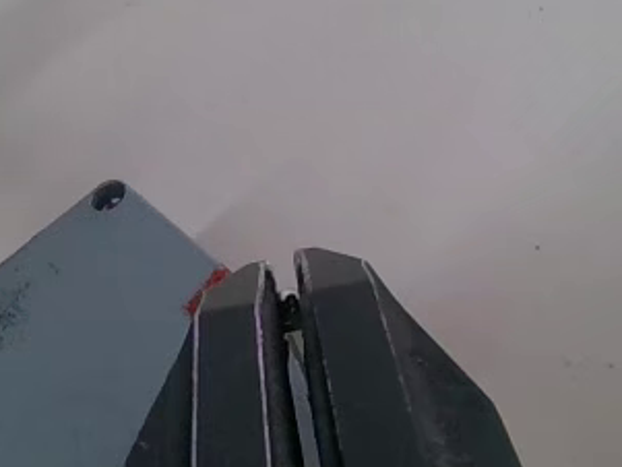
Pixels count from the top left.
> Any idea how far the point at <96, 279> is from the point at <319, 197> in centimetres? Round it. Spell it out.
nine centimetres
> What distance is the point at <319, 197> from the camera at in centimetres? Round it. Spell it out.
twenty-one centimetres
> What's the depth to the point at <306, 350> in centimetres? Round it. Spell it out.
eight centimetres
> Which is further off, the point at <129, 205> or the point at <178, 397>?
the point at <129, 205>
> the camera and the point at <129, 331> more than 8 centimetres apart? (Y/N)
Y
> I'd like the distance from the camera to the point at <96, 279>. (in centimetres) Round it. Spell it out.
thirteen centimetres
